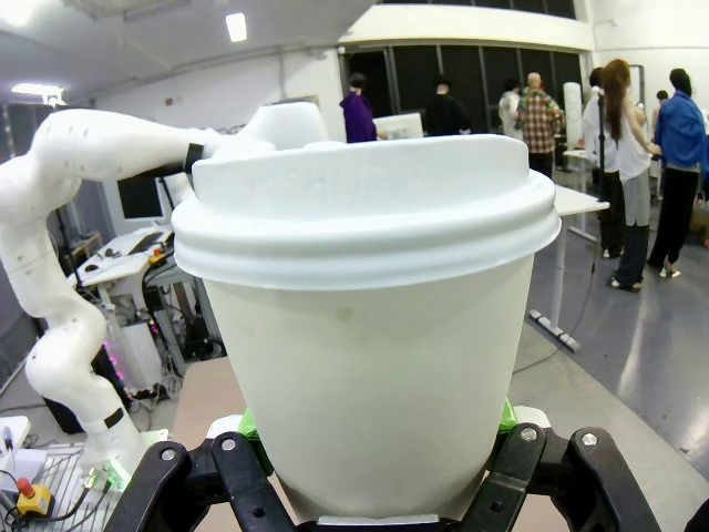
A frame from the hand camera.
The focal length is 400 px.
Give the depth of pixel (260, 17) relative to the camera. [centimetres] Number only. 349.6
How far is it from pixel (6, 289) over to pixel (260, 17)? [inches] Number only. 149.1
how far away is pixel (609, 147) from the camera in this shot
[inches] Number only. 92.8
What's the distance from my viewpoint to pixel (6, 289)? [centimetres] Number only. 288.3
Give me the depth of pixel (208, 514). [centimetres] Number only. 52.2
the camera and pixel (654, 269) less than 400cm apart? yep
